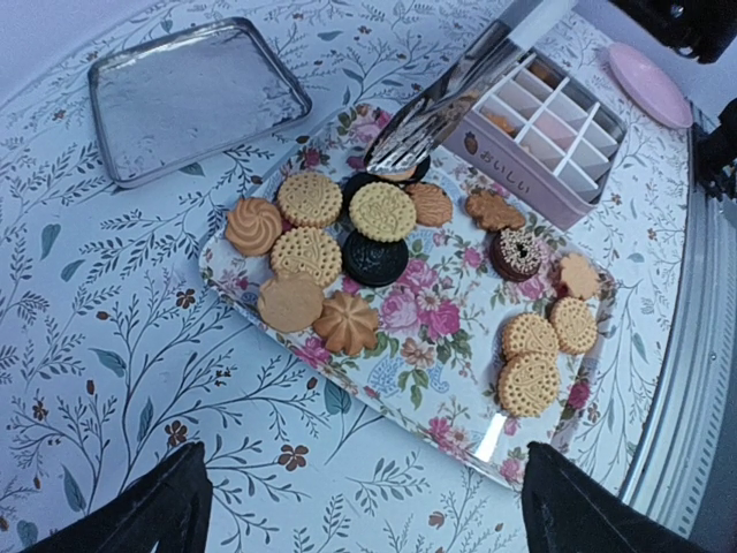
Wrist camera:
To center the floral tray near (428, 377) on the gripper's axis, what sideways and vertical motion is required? right 0.042m and down 0.088m
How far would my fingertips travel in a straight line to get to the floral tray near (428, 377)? roughly 0.170m
